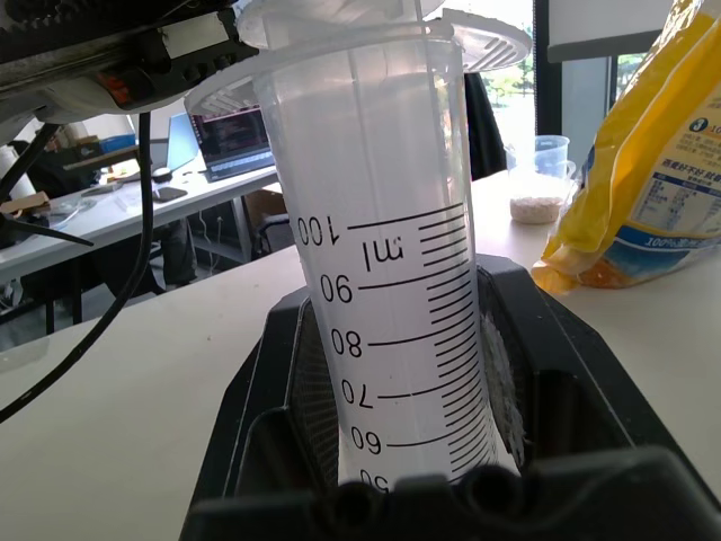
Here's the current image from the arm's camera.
Which one is more distant from the lens: the spot at x=365, y=383 or the spot at x=638, y=194?
=> The spot at x=638, y=194.
I want to know how far the spot at x=350, y=303 is from the camera. A rough figure will do. Write numbers in words.
=> Seventy-five millimetres.
Estimate depth: the spot at x=383, y=124. A rough figure will do. Write numbers in words.
=> Sixty-nine millimetres.
How far is the spot at x=408, y=82 from me, looking through this camera? A rough figure will do. Write numbers in words.
=> Sixty-nine millimetres.
Depth order question: does the spot at x=482, y=47 come after the spot at x=136, y=273 going away from the camera?
=> No.
Work out how far the spot at x=482, y=47 is from the spot at x=365, y=383. A rough figure will do. Write numbers in words.
=> Sixty-three millimetres.
Calculate the distance from the spot at x=408, y=82 to the spot at x=350, y=303. A rough figure will do. Write numbers in words.
=> Thirty-six millimetres.
